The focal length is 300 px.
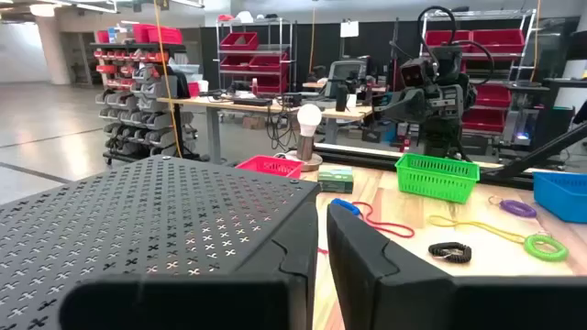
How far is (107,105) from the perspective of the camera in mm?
3064

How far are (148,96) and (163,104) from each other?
0.144 metres

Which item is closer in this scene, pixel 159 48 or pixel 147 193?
pixel 147 193

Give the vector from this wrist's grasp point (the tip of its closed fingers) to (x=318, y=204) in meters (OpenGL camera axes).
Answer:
(0.033, -0.050, -0.447)

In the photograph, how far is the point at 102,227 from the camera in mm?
208

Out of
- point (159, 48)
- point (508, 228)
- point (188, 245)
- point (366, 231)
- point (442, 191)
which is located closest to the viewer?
point (366, 231)

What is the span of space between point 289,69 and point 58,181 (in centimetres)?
321.8

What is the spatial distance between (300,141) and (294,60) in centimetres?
419.7

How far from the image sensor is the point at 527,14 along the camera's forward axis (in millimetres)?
3548

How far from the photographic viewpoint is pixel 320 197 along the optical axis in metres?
0.588

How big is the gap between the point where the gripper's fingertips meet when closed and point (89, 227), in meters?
0.185

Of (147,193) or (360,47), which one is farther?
(360,47)

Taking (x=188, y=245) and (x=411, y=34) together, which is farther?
(x=411, y=34)

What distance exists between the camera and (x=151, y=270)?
6.51 inches

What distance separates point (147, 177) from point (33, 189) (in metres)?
3.168

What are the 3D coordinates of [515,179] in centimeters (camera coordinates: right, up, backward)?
(48.5, -2.5, -64.8)

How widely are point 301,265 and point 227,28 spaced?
5.334 meters

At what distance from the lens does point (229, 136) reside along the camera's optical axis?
417.6 centimetres

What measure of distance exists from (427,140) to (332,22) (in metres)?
4.271

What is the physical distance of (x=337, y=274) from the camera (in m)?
0.091

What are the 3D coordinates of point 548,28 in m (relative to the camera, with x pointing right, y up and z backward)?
(2.960, 1.633, -3.454)

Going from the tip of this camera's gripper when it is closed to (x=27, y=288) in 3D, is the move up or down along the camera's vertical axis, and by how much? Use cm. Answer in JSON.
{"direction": "down", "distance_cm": 4.2}

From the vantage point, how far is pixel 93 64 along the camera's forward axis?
5.501 metres

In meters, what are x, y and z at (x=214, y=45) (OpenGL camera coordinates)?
(-1.338, 2.007, -4.842)

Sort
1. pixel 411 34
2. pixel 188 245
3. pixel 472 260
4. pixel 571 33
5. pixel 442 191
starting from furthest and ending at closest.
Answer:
1. pixel 411 34
2. pixel 571 33
3. pixel 442 191
4. pixel 472 260
5. pixel 188 245

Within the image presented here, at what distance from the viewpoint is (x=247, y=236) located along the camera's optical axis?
20.4 cm

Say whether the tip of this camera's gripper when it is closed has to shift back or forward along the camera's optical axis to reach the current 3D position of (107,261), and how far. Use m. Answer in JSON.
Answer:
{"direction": "forward", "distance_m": 0.062}
